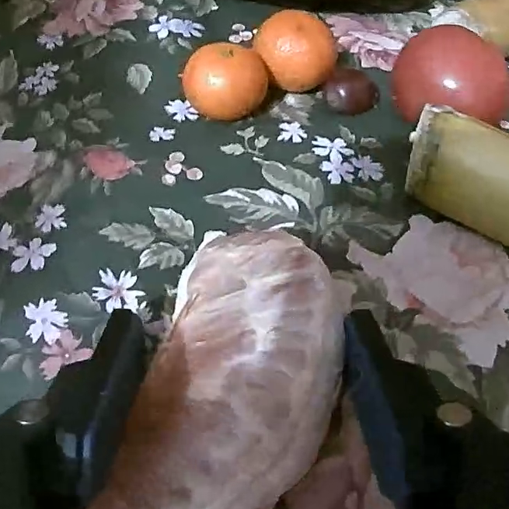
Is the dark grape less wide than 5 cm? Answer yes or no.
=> yes
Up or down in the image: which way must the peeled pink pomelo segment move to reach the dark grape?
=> up
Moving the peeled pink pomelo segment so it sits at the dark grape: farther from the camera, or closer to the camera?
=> farther
